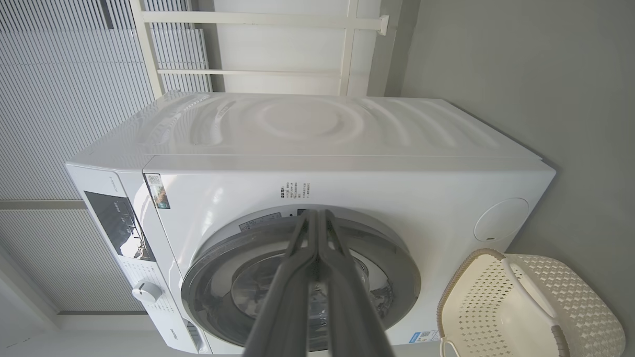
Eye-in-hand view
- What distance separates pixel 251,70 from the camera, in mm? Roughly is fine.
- 1248 millimeters
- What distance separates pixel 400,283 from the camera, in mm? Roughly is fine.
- 471 millimeters
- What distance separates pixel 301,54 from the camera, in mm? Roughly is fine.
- 1229 millimeters
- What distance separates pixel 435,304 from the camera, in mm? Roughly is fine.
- 594 millimeters
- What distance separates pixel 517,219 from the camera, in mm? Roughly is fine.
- 484 millimeters
